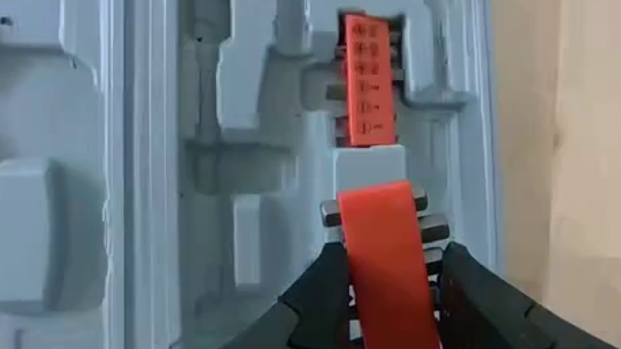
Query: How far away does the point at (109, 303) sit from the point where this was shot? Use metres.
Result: 0.144 m
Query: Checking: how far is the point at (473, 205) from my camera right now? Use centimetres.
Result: 17.1 cm
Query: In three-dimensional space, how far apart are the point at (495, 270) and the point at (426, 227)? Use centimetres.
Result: 8.3 cm
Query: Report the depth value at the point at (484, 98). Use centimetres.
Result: 16.7 cm
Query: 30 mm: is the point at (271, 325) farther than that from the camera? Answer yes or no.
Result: yes
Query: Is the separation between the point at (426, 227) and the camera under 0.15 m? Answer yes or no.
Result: yes
